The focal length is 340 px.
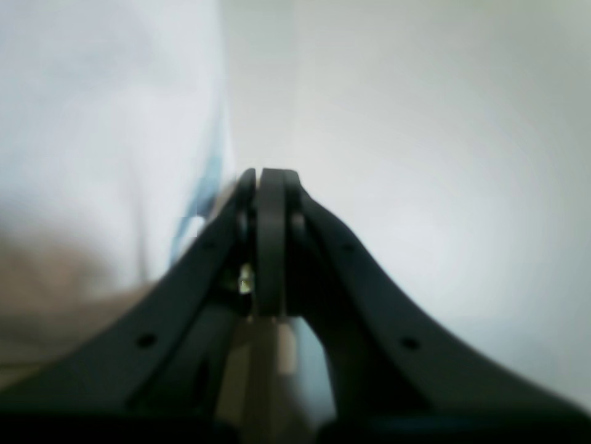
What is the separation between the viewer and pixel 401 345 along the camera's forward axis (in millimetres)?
57

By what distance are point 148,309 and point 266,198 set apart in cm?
4.5

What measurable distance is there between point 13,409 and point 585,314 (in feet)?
0.567

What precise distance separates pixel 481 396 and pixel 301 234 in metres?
0.052

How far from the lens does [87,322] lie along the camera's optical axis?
11.1cm

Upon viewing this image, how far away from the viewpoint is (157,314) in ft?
0.202

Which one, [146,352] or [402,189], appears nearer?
[146,352]

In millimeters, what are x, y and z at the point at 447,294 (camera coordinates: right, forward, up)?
(56, 128, -27)

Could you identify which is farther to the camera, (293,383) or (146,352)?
(293,383)

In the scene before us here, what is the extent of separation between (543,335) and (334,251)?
0.105 m

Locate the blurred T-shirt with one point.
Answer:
(36, 124)

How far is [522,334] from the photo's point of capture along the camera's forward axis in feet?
0.426

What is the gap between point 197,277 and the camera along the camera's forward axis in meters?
0.071

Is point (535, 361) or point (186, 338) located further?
point (535, 361)

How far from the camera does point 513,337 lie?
0.129 metres

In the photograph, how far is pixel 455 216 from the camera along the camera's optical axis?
0.429 ft

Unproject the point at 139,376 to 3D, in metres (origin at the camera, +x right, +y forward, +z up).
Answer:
(-0.023, 0.049, -0.023)

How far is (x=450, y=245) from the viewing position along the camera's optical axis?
13.0cm
